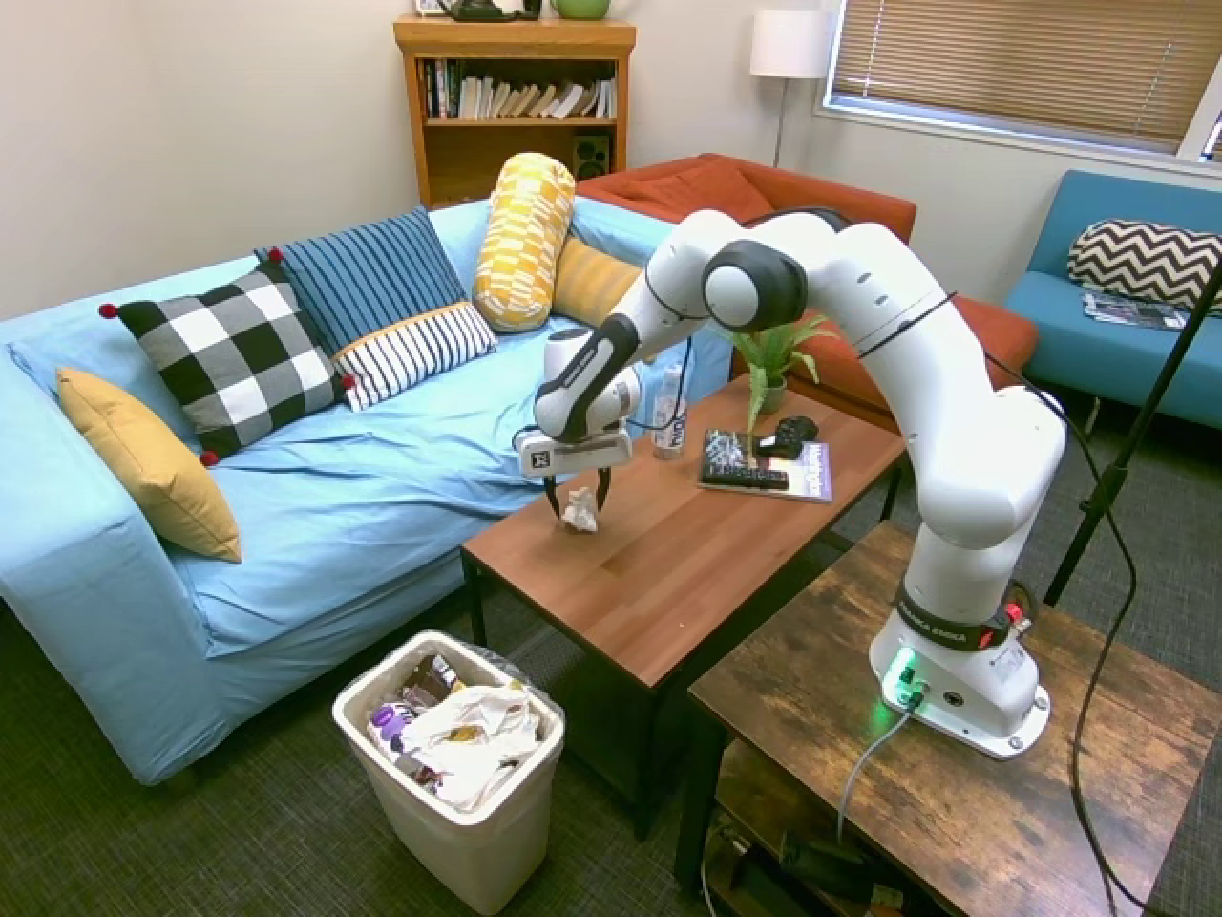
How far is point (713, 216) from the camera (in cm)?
92.2
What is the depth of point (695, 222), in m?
0.926
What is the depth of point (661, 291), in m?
0.979
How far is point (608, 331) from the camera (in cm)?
101.7
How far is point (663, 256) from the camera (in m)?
0.970
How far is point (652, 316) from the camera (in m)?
0.993
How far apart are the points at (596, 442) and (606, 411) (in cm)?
17.5
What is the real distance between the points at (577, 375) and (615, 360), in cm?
7.3
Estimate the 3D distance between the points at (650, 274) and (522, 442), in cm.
42.3
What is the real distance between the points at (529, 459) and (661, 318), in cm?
41.4
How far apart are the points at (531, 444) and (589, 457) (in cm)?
10.5
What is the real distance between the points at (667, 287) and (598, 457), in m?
0.429
